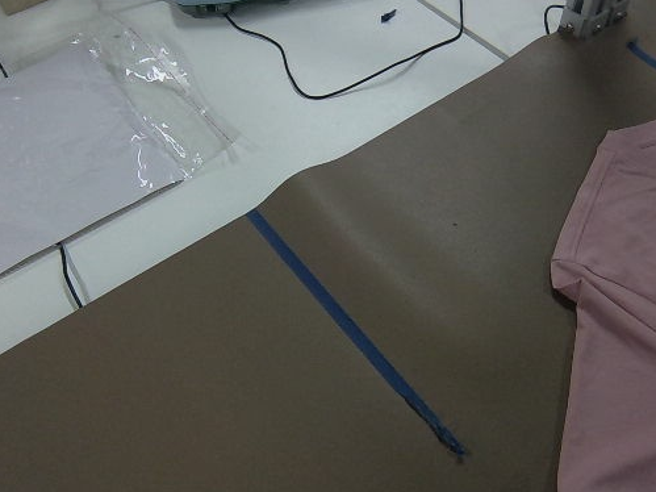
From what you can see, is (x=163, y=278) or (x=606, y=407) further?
(x=163, y=278)

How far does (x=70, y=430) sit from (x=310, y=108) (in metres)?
0.453

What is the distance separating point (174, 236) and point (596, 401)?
0.424 m

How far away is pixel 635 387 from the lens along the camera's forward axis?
39.2cm

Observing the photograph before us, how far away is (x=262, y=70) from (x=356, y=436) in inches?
20.73

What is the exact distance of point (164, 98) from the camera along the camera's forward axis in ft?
2.485

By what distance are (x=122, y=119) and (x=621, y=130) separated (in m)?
0.541

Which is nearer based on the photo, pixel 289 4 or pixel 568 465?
pixel 568 465

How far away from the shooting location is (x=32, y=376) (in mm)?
435

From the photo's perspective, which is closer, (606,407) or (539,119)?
(606,407)

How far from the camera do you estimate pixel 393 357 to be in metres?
0.421

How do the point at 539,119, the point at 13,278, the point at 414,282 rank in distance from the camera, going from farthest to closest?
the point at 13,278 > the point at 539,119 > the point at 414,282

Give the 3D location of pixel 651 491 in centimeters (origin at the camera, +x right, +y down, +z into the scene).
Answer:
(19.3, 14.6, 35.4)

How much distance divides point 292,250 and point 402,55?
0.401m

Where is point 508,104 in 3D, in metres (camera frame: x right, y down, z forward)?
(0.165, -0.130, 0.558)

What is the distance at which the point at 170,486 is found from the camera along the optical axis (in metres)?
0.383

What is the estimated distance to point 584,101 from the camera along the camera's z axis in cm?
55.2

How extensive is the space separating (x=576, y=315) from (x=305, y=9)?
23.54 inches

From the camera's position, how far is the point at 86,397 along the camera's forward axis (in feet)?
1.388

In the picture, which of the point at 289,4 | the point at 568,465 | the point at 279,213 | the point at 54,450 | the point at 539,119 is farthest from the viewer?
the point at 289,4

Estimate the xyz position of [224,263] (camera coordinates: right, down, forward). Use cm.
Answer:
(-8.1, 1.4, 47.9)

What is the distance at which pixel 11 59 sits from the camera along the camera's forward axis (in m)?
0.824

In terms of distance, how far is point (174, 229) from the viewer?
2.085 ft
